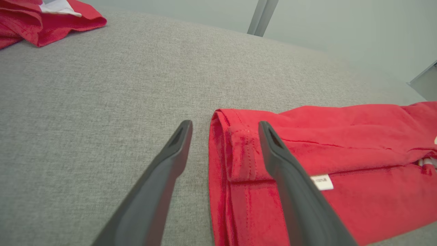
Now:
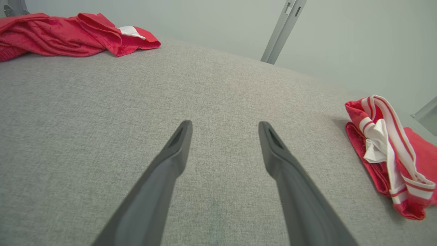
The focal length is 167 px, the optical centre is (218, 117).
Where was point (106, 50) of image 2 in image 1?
[22, 38]
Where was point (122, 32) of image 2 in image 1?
[43, 9]
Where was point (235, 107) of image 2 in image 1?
[211, 108]
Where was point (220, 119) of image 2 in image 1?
hidden
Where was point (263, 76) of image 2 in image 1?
[248, 55]
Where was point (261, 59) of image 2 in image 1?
[248, 31]
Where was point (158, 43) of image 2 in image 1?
[103, 20]
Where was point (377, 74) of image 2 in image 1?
[375, 41]
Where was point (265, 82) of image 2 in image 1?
[251, 63]
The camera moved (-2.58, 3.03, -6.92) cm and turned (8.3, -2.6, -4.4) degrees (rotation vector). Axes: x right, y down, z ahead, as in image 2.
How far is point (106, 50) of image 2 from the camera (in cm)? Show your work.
Match in image 1: (22, 38)
Lens distortion: too large to triangulate
Depth ≈ 27.3 cm
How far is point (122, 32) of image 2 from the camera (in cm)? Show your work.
Match in image 1: (43, 9)
Lens distortion: too large to triangulate
Depth ≈ 27.6 cm
